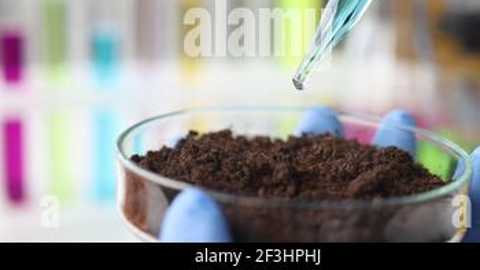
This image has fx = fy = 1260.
straight-line distance the glass dish near [295, 211] to the spot at [333, 117] ... 96mm
lens-to-glass dish distance ... 299mm
the test tube near [8, 55] distance to camera ... 716mm
the spot at [56, 0] → the test tube near [8, 55] length ... 57mm
distance camera to the spot at [63, 209] ... 705mm
